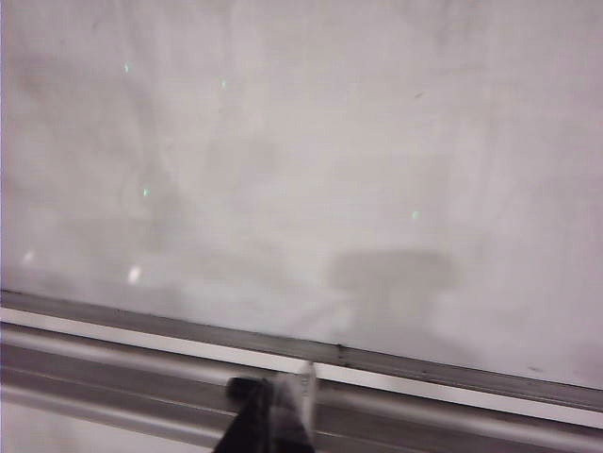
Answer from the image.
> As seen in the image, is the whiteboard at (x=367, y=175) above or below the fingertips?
The whiteboard at (x=367, y=175) appears above the fingertips in the image.
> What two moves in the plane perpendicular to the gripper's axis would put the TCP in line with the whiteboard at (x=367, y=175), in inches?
Move 1.7 in right and 1.2 in down.
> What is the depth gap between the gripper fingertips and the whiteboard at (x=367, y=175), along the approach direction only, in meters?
Something like 0.182 m.
